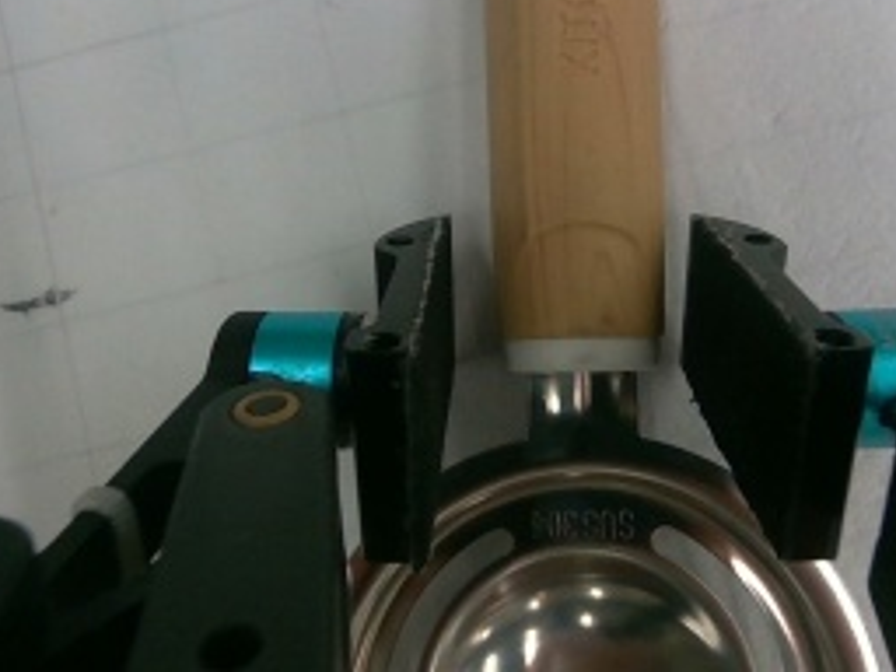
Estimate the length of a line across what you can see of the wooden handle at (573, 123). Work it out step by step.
Actual size ~ 2.2 cm
Endpoints: (492, 126), (660, 121)
Size in the image = sqrt((660 - 492)**2 + (126 - 121)**2) = 168 px
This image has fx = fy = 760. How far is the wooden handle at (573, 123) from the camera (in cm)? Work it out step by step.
Distance = focal length * actual size / size in the image = 760 * 2.2 / 168 = 10.0 cm
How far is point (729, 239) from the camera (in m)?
0.084
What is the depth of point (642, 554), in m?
0.086
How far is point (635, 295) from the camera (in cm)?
8.7
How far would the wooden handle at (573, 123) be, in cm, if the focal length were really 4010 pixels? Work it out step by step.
Distance = focal length * actual size / size in the image = 4010 * 2.2 / 168 = 52.5 cm
